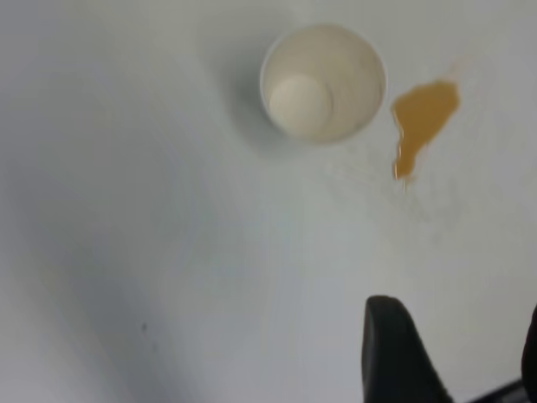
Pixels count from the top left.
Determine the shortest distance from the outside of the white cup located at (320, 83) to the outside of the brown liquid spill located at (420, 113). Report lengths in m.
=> 0.011 meters
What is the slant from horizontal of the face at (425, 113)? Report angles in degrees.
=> 0°
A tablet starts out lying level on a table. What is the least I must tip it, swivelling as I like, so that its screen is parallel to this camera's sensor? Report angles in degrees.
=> 4°
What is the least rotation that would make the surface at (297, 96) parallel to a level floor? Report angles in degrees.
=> 2°
